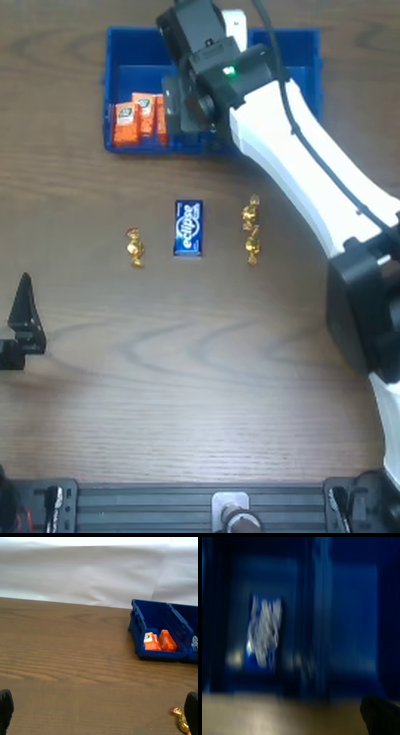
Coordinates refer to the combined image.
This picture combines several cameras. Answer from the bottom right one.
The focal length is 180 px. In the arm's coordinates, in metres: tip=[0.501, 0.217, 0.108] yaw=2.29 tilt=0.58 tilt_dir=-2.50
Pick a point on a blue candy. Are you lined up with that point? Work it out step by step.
Blue candy: pixel (264, 631)
Going straight down, the gripper lands at: (275, 674)
Gap right in the picture ≈ -0.014 m
Gap up in the picture ≈ 0.044 m
Picture right, in the arm's axes = (cos(yaw), sin(yaw)) = (cos(2.29), sin(2.29)) = (-0.659, 0.752)
Picture up, in the arm's axes = (-sin(yaw), cos(yaw)) = (-0.752, -0.659)
Move = gap right × picture right + gap up × picture up = -0.014 × (-0.659, 0.752) + 0.044 × (-0.752, -0.659) = (-0.024, -0.040) m
New position = tip + move = (0.501, 0.217) + (-0.024, -0.040) = (0.477, 0.177) m
Length of the move = √((-0.024)² + (-0.040)²) = 0.047 m
Lined up (within 0.02 m)? 0.047 ≥ 0.02, so no
